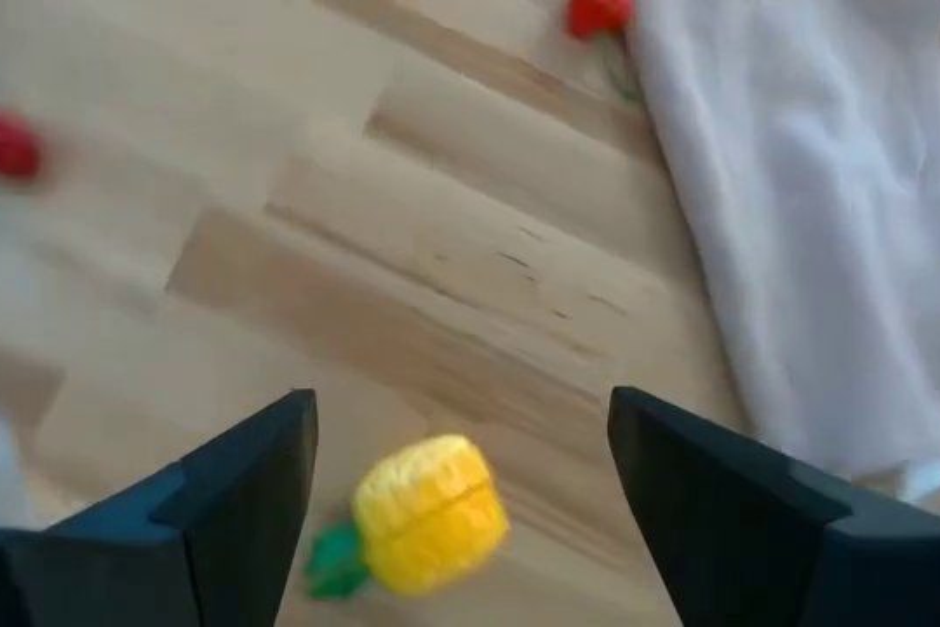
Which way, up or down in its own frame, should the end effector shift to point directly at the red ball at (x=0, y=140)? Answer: The gripper should go up.
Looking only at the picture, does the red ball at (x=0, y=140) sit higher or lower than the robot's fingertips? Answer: In the picture, the red ball at (x=0, y=140) appears higher than the robot's fingertips.
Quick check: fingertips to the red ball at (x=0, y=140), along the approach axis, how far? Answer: The red ball at (x=0, y=140) is 4.5 in ahead.
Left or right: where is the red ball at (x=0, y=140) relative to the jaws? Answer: My answer: left.
